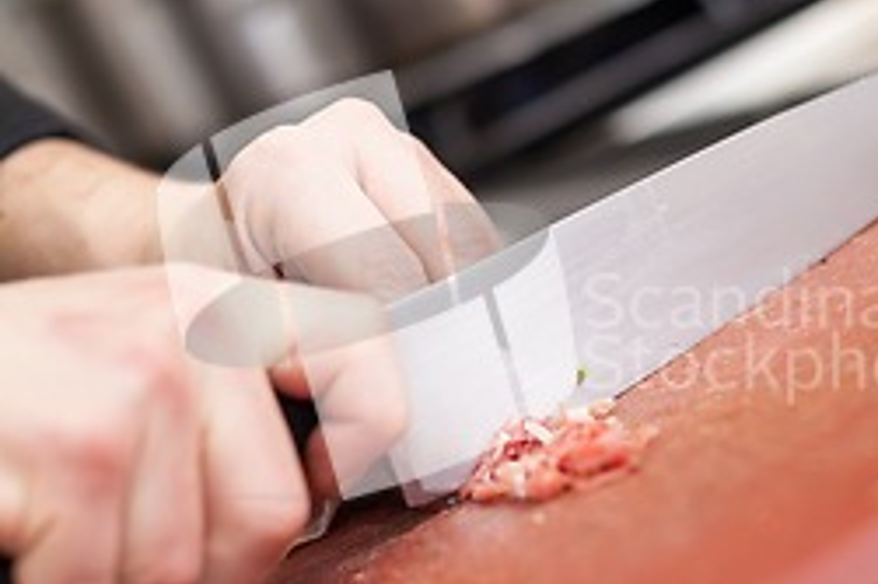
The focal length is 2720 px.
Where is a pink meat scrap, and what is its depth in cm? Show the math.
Position in the image: (557, 456)
Edges: (463, 487), (655, 428)
Span in pixels = √((655 − 463)² + (487 − 428)²) = 201 px
Physical span ≈ 4.8 cm
Depth = focal length × physical span ÷ span in pixels = 2720 × 4.8 ÷ 201 = 65.0 cm
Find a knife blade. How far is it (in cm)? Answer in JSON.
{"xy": [676, 257], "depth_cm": 72.4}
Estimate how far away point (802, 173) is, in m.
0.748
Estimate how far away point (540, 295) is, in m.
0.701
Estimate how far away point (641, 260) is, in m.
0.724
